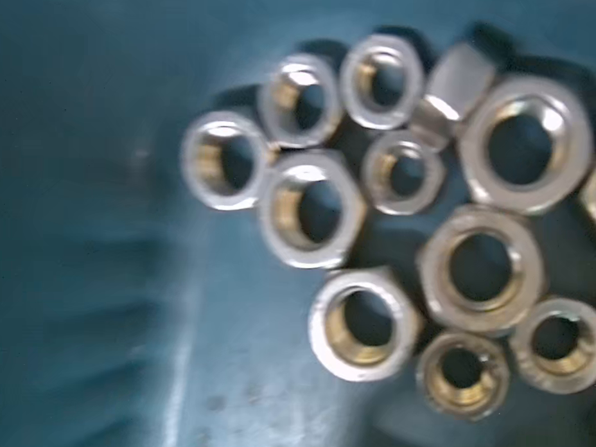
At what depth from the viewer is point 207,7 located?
92 millimetres

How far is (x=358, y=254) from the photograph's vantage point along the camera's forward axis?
0.107 meters

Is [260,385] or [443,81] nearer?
[443,81]

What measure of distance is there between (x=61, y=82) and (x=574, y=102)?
0.097 m

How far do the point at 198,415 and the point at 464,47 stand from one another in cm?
11.3

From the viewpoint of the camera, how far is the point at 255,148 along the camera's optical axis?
105 mm

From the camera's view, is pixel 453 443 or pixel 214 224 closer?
pixel 453 443

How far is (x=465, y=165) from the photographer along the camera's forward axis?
87 mm

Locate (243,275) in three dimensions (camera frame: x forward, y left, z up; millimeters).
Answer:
(120, 14, -14)

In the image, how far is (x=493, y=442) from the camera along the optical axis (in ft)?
0.314

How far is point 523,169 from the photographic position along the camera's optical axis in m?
0.090

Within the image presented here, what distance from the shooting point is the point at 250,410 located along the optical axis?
12.1 cm

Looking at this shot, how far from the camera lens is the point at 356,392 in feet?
0.358

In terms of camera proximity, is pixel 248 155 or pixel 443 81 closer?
pixel 443 81

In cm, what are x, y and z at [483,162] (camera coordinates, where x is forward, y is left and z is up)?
(8.7, -3.9, 1.2)

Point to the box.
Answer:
(0,224)

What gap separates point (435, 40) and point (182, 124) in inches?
2.46

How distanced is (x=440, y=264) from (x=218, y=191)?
56mm
